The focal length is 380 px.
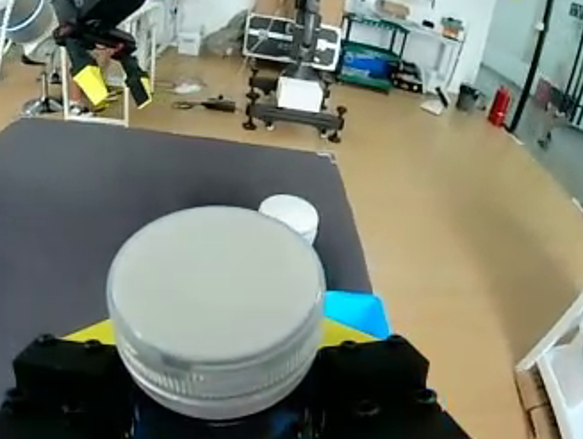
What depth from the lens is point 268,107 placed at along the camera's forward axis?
2.42 metres

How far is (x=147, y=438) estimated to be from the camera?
3.26 inches

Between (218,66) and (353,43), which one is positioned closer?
(218,66)

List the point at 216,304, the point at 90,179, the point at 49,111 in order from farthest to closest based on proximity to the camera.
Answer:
the point at 49,111 → the point at 90,179 → the point at 216,304

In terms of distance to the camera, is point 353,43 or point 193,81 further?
point 353,43

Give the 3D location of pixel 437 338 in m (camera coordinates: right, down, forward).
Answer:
(0.606, 0.492, 1.414)

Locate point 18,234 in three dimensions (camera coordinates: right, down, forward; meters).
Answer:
(-0.360, 0.031, 0.409)

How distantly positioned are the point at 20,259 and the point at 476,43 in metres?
5.05

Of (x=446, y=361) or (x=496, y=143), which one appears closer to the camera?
(x=446, y=361)

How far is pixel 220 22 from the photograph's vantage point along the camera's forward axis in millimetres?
3709

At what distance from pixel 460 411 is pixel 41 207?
139.5 cm

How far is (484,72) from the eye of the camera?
4.11m

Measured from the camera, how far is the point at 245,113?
2.66 metres

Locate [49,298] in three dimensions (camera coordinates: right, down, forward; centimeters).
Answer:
(-26.8, 9.8, 35.7)

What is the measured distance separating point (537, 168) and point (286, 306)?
3799 millimetres

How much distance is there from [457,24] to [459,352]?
12.796ft

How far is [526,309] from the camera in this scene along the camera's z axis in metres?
1.59

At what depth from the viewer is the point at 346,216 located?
60.6 centimetres

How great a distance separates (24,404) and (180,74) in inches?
134.79

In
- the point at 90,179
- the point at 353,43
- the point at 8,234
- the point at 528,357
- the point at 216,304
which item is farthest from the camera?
the point at 353,43

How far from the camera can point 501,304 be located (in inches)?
63.22

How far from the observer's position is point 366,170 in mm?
2340

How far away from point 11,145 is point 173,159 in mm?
323
